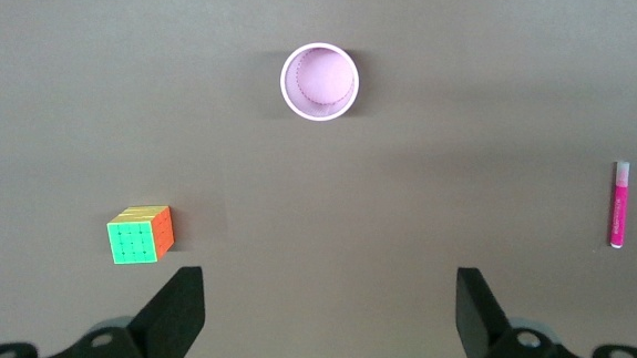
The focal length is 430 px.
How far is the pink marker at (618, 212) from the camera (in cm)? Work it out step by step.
Physical size ≈ 13.1 cm
Endpoints: (616, 247), (623, 161)
Size in the image = √((623 − 616)² + (247 − 161)²) = 86 px
Depth = focal length × physical size ÷ size in the image = 430 × 13.1 ÷ 86 = 65.5 cm
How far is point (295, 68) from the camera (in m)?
0.547
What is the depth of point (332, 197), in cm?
62.5
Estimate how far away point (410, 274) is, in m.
0.652
